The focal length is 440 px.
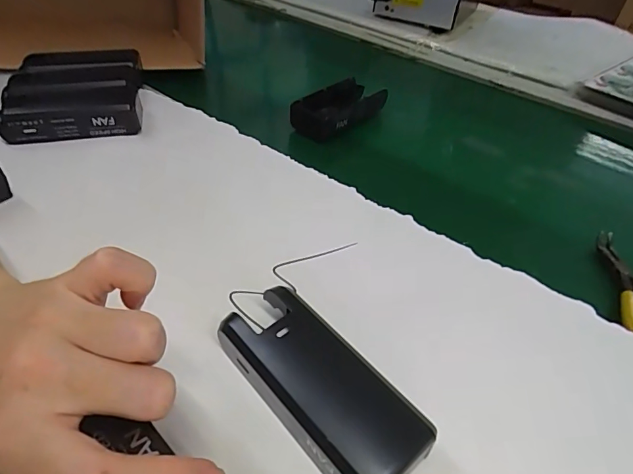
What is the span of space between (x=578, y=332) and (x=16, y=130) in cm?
42.3

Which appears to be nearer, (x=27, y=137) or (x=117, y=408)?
(x=117, y=408)

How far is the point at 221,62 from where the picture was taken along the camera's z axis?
1053 mm

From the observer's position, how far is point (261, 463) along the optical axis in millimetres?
191

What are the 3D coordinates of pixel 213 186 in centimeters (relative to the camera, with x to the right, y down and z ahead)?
(-8.2, -4.1, 34.7)

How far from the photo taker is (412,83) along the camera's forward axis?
55.9cm

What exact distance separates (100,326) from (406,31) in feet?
1.954

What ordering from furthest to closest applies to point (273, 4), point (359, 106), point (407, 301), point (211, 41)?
1. point (211, 41)
2. point (273, 4)
3. point (359, 106)
4. point (407, 301)

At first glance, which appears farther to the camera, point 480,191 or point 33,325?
point 480,191

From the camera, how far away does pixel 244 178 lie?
344 millimetres

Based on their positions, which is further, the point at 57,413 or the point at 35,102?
the point at 35,102

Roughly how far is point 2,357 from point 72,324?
0.024 meters

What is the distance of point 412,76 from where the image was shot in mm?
563

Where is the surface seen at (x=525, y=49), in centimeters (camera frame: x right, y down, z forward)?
(28.2, -25.4, 59.5)

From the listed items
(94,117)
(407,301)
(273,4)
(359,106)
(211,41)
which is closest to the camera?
(407,301)

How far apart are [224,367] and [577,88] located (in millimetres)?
497

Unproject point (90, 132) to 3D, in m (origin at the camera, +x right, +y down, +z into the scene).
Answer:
(-0.190, -0.088, 0.361)

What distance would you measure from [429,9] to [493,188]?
1.152 ft

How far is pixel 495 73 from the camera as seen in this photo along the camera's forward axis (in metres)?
0.529

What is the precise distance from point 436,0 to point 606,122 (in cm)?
27.6

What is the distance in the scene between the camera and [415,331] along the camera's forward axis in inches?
9.67

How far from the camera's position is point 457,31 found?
0.622 metres

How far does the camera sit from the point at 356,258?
27.7 centimetres
